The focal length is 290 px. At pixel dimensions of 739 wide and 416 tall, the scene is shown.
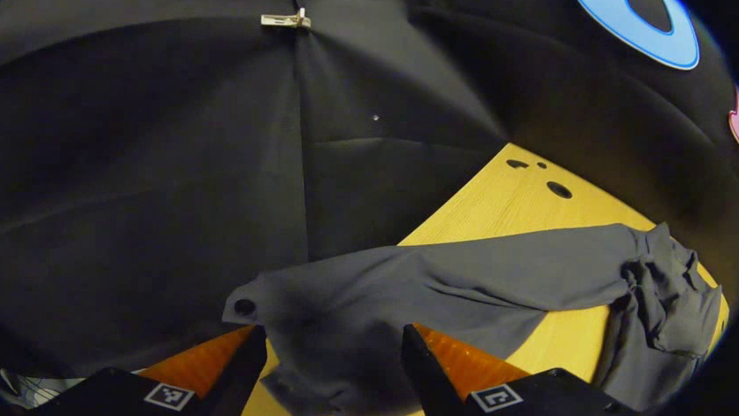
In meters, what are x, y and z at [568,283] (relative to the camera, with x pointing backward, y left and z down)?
(-0.232, -0.210, 0.088)

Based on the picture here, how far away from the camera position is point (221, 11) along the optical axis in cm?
29.2

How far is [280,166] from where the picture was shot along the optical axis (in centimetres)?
52.4

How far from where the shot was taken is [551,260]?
0.854ft

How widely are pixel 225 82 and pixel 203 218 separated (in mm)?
284

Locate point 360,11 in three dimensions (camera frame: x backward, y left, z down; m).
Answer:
(-0.425, 0.002, -0.432)

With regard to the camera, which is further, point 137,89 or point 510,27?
point 510,27

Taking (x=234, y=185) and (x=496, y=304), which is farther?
(x=234, y=185)

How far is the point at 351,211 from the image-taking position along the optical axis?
2.164ft

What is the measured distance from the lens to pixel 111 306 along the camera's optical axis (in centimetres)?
37.2

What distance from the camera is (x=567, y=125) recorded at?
0.443 meters

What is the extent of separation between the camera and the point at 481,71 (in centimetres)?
48.2

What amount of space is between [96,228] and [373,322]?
47.8cm

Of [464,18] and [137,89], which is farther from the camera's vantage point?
[464,18]

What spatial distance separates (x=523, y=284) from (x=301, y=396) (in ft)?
0.703

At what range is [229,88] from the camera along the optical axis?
0.385 meters

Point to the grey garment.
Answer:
[663,306]

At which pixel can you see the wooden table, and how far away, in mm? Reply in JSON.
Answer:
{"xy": [522, 199], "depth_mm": 381}

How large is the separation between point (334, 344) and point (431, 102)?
546mm
